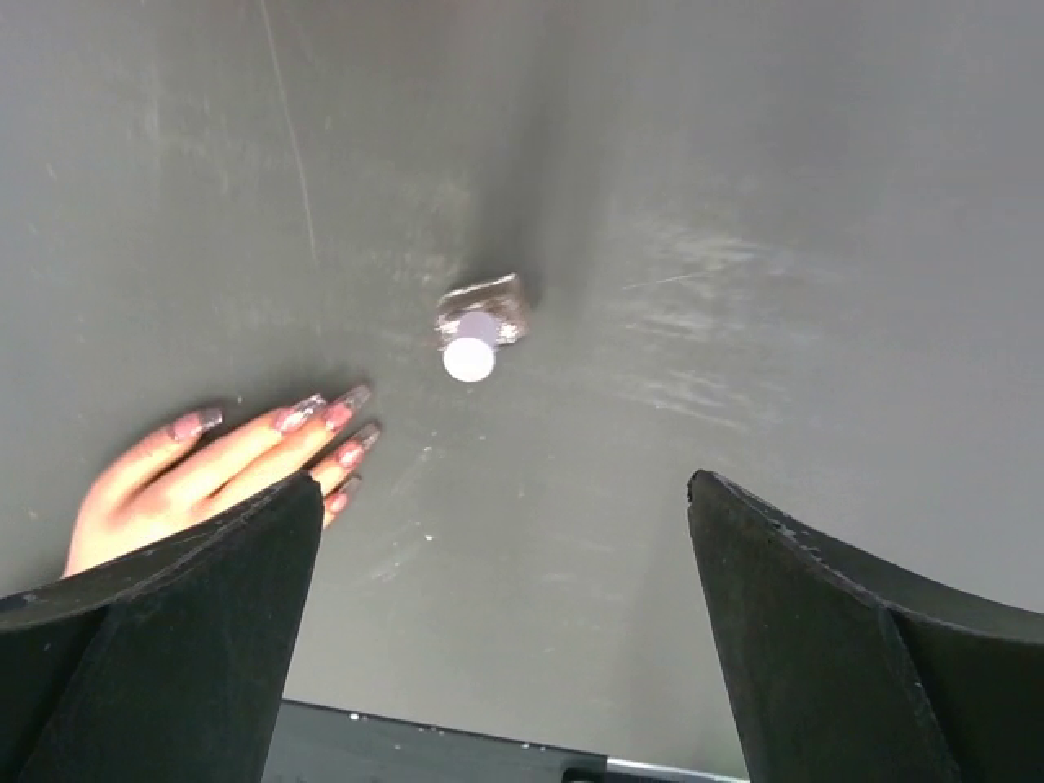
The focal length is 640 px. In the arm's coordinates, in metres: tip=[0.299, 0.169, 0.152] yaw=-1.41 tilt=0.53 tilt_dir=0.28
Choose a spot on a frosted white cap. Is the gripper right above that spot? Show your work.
Frosted white cap: at (468, 358)
Spot straight below the gripper: (531, 338)
Offset right in the image ≈ -0.018 m
Offset up in the image ≈ 0.009 m (measured in the arm's xy plane; from this camera angle, the point appears below the landing spot)
Image right, in the arm's axes = (cos(yaw), sin(yaw)) = (cos(-1.41), sin(-1.41)) = (0.160, -0.987)
Image up, in the arm's axes = (-sin(yaw), cos(yaw)) = (0.987, 0.160)
Move = offset right × image right + offset up × image up = -0.018 × (0.160, -0.987) + 0.009 × (0.987, 0.160) = (0.006, 0.019) m
Goal = tip + move = (0.299, 0.169) + (0.006, 0.019) = (0.305, 0.188) m
Length of the move = √(0.006² + 0.019²) = 0.01992 m
Lined up (within 0.02 m)? 0.01992 < 0.02, so yes
